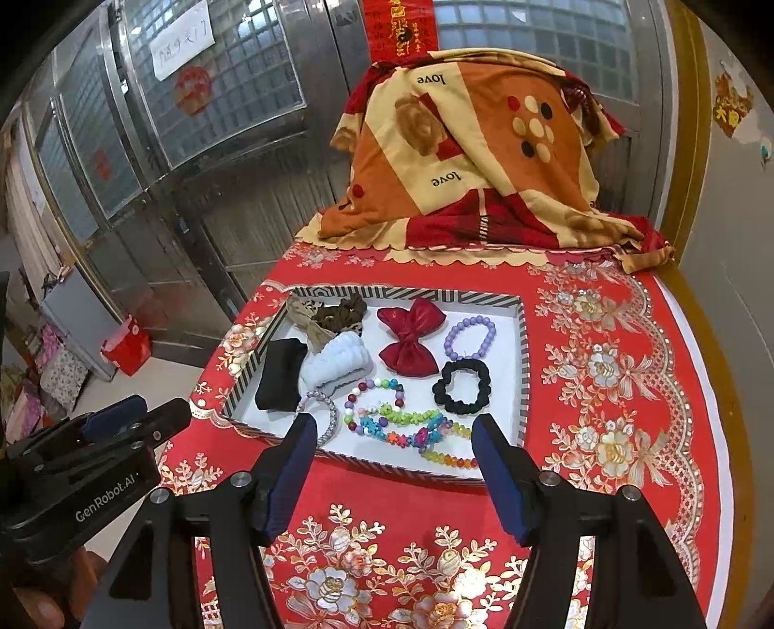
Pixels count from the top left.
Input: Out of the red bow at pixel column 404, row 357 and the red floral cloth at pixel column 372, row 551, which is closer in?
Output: The red floral cloth
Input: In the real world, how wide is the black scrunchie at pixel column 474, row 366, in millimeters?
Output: 63 mm
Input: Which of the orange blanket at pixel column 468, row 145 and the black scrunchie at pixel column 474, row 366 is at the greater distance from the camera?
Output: The orange blanket
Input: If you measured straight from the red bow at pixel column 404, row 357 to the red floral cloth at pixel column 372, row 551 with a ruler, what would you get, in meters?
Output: 0.212 m
